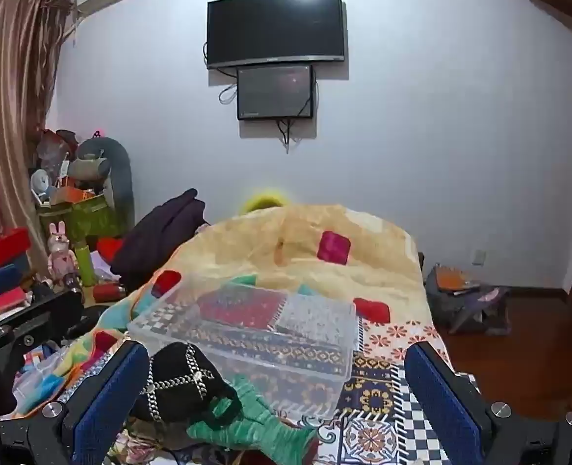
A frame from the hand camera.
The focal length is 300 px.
How far does the camera sit from the spot at (x=354, y=190)? Give it in feet. Just the number.
5.3
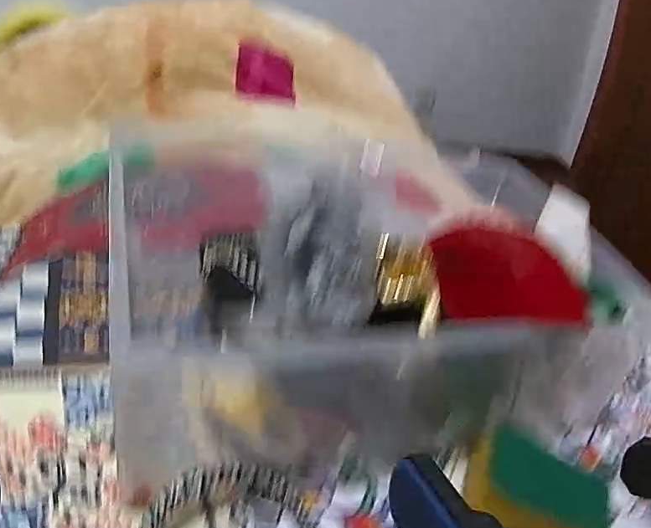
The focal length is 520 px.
How far does the camera sit from the spot at (x=111, y=94)? Give it in feet. Just the number.
1.9
